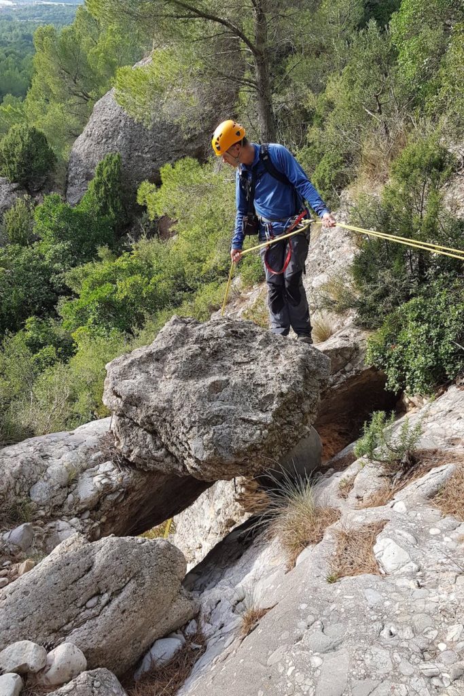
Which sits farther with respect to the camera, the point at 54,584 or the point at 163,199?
the point at 163,199

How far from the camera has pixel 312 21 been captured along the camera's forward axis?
11.0m

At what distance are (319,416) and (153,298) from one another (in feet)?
20.6

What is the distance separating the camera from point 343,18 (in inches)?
537

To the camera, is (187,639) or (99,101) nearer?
(187,639)

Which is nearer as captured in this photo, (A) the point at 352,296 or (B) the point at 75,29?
(A) the point at 352,296

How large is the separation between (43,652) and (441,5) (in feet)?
37.3

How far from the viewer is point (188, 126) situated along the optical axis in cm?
1355

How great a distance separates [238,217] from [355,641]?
3776 millimetres

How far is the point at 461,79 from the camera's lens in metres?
7.54

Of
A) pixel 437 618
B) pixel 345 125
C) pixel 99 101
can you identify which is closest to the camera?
pixel 437 618

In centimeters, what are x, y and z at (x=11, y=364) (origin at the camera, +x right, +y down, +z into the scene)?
(-366, 28, 852)

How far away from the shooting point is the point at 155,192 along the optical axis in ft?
53.0

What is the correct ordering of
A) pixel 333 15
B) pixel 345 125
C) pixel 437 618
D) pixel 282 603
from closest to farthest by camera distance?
1. pixel 437 618
2. pixel 282 603
3. pixel 345 125
4. pixel 333 15

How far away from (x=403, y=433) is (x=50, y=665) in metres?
2.62

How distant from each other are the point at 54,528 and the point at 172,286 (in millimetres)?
8022

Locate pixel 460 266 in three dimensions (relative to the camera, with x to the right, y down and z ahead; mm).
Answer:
(2453, -877, 5496)

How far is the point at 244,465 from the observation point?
3.72 metres

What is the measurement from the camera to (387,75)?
10484 millimetres

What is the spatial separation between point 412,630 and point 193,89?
11406 mm

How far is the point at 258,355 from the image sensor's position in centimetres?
413

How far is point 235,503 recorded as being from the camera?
4.78m

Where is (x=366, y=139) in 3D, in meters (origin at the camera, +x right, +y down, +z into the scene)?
(2.43, -3.76, 9.26)
